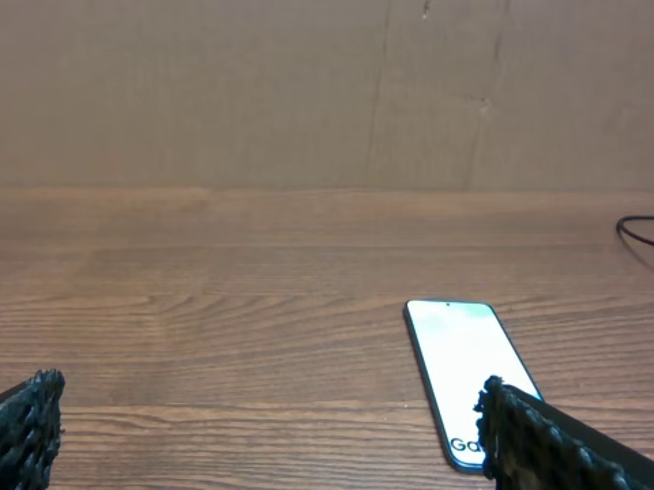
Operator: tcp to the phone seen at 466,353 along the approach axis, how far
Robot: 194 mm
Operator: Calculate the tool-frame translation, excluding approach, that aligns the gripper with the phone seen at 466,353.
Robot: right 146 mm / down 148 mm
